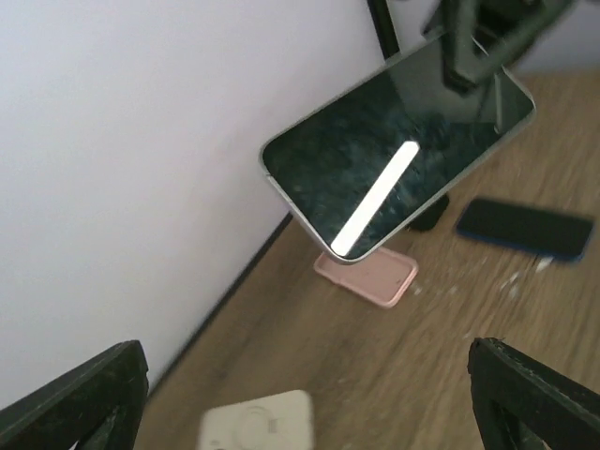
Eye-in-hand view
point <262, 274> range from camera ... 63.5 centimeters
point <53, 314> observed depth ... 47.4 centimeters
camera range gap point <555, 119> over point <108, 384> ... 49.6 centimeters
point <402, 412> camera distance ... 39.5 centimeters
